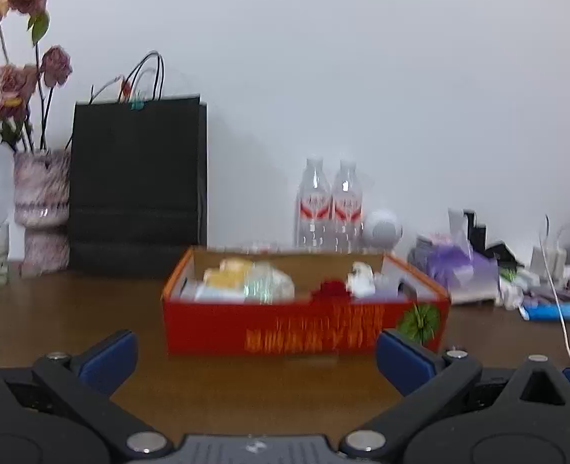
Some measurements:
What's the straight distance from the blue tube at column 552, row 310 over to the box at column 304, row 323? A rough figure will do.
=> The distance from the blue tube at column 552, row 310 to the box at column 304, row 323 is 45 centimetres.
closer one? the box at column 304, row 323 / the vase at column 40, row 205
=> Measured from the camera, the closer of the box at column 304, row 323 and the vase at column 40, row 205 is the box.
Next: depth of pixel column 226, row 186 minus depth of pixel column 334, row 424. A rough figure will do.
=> From the viewpoint, pixel column 226, row 186 is farther than pixel column 334, row 424 by approximately 46 centimetres.
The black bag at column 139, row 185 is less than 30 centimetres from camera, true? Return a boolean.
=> False
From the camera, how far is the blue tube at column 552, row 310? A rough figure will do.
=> Measured from the camera, the blue tube at column 552, row 310 is 51 centimetres away.
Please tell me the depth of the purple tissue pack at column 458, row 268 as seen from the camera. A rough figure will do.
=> The purple tissue pack at column 458, row 268 appears at a camera distance of 57 centimetres.
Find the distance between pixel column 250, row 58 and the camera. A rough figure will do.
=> The estimated depth of pixel column 250, row 58 from the camera is 71 centimetres.
